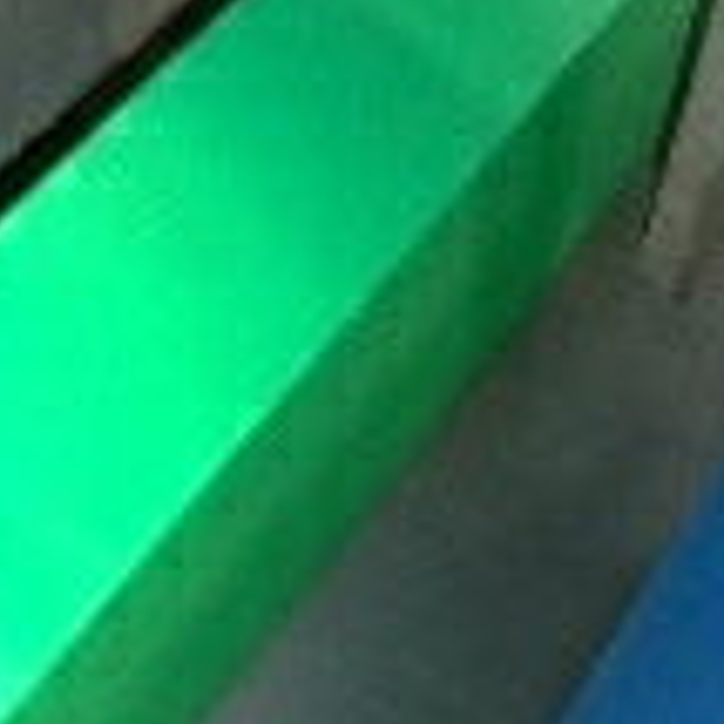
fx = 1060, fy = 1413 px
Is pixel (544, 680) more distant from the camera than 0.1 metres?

Yes

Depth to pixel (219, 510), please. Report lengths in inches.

4.4 inches

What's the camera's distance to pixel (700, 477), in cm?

14.6 centimetres

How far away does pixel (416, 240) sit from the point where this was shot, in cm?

11.9 centimetres

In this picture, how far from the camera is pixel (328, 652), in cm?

13.9 centimetres

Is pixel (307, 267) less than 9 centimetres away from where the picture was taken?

No

